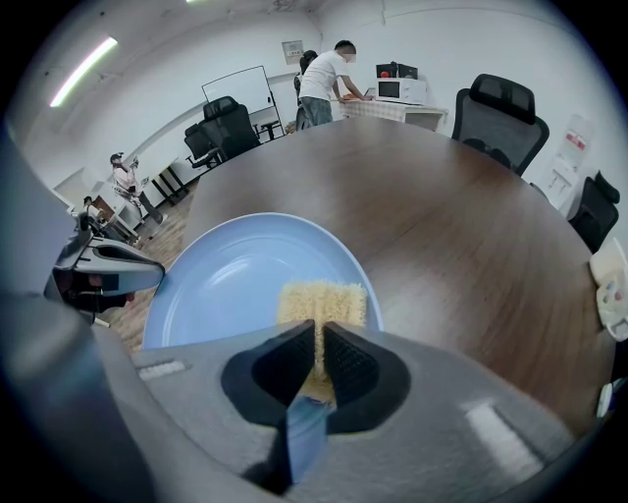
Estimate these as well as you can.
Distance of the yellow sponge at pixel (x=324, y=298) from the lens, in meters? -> 0.116 meters.
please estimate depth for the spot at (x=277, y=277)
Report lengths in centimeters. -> 15.2 centimeters.
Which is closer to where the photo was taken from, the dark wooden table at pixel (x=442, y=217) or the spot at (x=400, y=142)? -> The dark wooden table at pixel (x=442, y=217).
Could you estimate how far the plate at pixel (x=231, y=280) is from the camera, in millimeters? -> 162 millimeters.
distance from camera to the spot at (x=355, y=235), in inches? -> 6.7 inches.
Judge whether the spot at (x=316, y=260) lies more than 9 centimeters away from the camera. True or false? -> True.
